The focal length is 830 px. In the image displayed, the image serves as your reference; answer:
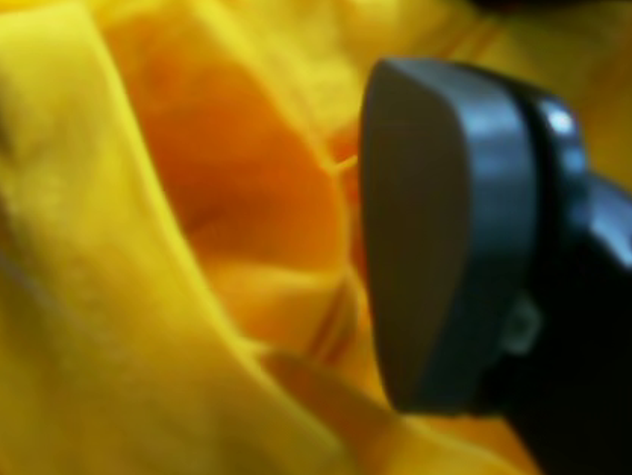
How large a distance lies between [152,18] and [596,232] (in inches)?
2.83

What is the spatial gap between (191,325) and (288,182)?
32 millimetres

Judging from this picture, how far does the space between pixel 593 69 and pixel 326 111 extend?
57 mm

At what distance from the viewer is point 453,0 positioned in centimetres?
15.4

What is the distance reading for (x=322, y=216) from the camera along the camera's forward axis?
126 mm

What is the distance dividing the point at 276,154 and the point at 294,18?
25 mm

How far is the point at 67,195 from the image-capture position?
99 millimetres

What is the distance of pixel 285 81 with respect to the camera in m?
0.132

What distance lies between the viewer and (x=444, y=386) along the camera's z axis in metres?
0.091

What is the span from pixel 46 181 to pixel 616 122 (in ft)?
0.346

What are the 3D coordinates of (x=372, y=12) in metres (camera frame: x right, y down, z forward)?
(0.009, -0.038, 0.140)

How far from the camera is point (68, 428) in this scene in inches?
4.26

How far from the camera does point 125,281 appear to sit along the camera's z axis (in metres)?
0.102

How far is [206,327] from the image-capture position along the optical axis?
105 mm

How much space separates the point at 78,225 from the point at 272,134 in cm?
3.7

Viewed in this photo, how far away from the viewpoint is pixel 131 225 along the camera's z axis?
3.99 inches

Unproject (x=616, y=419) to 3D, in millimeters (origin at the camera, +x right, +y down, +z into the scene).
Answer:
(27, 16, 82)

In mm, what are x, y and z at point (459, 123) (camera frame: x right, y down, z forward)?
(13, -11, 82)
